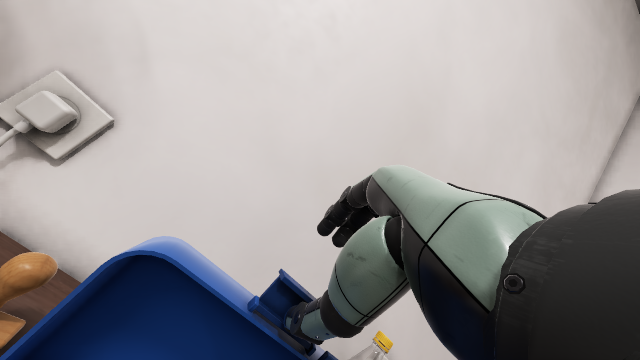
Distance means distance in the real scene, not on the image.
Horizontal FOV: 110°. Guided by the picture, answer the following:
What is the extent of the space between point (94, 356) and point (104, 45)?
38.1cm

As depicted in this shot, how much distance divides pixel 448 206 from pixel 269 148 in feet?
1.191

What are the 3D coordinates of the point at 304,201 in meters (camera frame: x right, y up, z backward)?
(-0.029, -0.040, -0.426)

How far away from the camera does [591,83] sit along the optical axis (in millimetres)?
833

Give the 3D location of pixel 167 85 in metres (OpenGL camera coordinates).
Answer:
(-0.232, 0.144, -0.345)

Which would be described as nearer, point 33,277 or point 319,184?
point 33,277

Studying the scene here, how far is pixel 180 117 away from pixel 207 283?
312 mm

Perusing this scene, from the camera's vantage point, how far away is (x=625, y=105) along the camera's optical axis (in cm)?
94.0

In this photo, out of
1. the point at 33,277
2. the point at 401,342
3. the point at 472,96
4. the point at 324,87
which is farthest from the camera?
the point at 472,96

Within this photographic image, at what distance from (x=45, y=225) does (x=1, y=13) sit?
26.9cm

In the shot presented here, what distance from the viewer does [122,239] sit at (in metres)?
0.326

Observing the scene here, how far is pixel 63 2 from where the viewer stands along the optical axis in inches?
11.89

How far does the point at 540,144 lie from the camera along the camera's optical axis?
0.713 m

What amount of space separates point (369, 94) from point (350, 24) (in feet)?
0.471

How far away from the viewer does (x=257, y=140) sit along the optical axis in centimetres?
39.5

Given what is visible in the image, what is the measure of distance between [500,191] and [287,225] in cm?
61.5

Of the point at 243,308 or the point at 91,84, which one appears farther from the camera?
the point at 91,84

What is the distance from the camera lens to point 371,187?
0.125m

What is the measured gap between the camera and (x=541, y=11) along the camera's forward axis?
714 mm

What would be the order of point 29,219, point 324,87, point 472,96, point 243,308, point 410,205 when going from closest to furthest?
point 410,205 → point 243,308 → point 29,219 → point 324,87 → point 472,96

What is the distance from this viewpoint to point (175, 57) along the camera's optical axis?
34.9cm

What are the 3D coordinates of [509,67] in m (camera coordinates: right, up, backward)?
(0.547, 0.325, -0.654)
